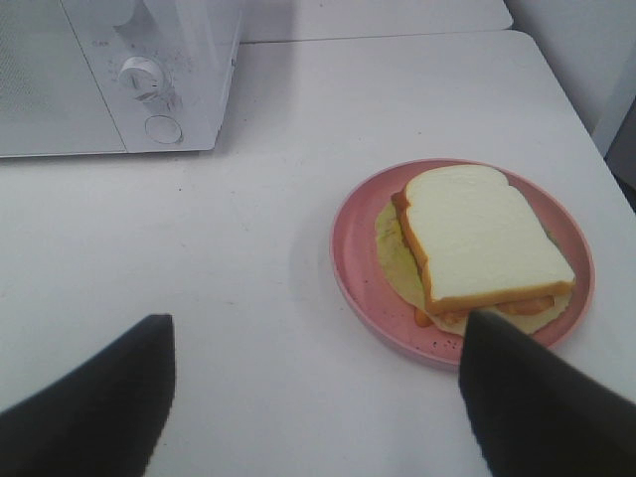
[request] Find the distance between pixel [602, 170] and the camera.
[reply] 50.6 cm
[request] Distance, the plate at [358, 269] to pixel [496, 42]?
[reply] 42.2 cm
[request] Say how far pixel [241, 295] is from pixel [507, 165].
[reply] 30.1 cm
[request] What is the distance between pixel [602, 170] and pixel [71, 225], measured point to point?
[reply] 53.2 cm
